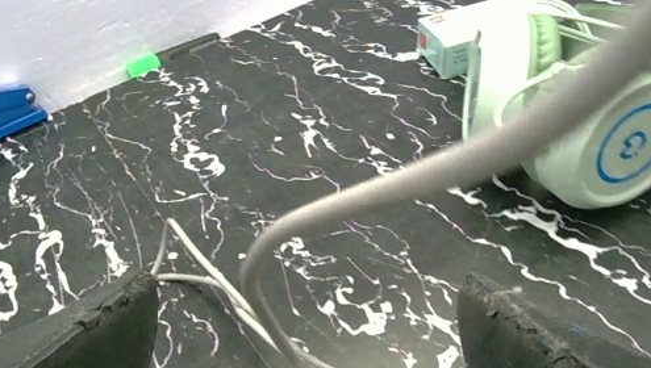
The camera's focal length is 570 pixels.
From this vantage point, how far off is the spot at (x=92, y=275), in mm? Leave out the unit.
377
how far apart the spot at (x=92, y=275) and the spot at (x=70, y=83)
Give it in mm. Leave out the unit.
270
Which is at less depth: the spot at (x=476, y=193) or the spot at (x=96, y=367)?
spot at (x=96, y=367)
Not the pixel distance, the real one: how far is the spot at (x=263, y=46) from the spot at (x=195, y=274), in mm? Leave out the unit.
300
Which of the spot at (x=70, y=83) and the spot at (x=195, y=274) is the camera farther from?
spot at (x=70, y=83)
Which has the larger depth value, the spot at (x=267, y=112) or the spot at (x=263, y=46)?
spot at (x=263, y=46)
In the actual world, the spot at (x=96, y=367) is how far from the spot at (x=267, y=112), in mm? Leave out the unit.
406
